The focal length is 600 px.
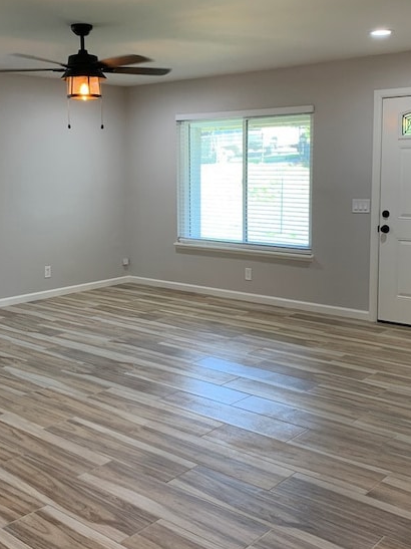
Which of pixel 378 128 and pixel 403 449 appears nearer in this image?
pixel 403 449

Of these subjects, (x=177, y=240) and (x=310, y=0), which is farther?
(x=177, y=240)

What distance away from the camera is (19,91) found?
654 cm

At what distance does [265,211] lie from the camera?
6.77 m

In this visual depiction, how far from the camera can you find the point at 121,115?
25.4 ft

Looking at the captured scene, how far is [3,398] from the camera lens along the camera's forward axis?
4.10 meters

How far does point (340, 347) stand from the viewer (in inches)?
206

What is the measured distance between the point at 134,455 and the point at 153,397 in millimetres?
815

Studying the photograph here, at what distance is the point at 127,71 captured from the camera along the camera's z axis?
4.37m

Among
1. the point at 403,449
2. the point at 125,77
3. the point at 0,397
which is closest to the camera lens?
the point at 403,449

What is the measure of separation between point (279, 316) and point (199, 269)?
4.74 ft

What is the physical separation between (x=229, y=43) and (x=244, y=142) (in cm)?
186

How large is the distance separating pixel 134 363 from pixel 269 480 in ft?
6.51

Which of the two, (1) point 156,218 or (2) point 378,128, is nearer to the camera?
(2) point 378,128

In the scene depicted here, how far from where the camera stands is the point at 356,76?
582cm

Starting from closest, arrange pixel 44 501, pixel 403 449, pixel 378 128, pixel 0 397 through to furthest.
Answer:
pixel 44 501 < pixel 403 449 < pixel 0 397 < pixel 378 128

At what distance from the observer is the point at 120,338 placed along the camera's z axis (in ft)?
18.1

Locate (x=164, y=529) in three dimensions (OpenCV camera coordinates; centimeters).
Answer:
(-18, 109, 265)

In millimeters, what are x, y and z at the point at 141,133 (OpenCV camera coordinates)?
(-821, -1811, 7674)

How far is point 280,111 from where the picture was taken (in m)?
6.35

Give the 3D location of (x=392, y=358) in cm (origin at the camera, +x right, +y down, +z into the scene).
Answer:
(150, 67, 496)

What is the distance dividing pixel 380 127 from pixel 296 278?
1.78 metres

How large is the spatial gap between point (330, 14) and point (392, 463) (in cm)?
288
